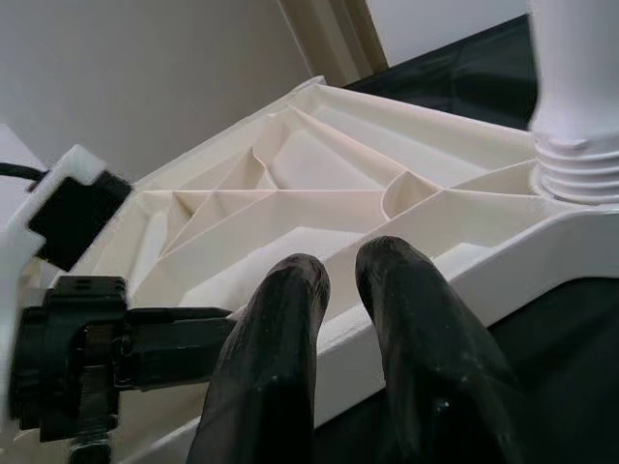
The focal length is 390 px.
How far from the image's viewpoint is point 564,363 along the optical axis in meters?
0.155

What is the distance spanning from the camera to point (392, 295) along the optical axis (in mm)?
72

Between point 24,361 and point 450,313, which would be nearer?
point 450,313

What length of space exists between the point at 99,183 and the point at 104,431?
0.089 m

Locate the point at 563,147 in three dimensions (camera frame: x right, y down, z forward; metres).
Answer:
(0.092, -0.029, 0.142)

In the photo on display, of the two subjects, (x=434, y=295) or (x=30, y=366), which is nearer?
(x=434, y=295)

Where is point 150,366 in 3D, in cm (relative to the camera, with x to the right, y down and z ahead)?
(-6.0, 5.3, 14.7)

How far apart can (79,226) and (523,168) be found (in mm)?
186

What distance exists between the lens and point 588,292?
0.548 ft

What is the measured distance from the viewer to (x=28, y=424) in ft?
0.436

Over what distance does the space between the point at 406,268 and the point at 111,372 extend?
120 millimetres

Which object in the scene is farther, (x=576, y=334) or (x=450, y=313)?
(x=576, y=334)

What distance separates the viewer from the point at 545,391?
15.0 centimetres

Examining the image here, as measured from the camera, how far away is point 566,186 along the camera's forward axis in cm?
15.0

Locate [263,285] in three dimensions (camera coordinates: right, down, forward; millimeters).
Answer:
(-9, 12, 79)

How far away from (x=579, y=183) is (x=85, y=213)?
185 mm

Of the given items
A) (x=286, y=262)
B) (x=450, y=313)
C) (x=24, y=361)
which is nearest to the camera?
(x=450, y=313)

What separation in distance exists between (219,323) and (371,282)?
0.103m

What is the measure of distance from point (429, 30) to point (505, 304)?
478 mm

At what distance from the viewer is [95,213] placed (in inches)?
5.83

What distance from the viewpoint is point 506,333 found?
171 millimetres

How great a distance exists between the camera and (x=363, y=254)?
0.313ft

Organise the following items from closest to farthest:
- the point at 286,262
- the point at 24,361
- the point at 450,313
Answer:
the point at 450,313
the point at 286,262
the point at 24,361
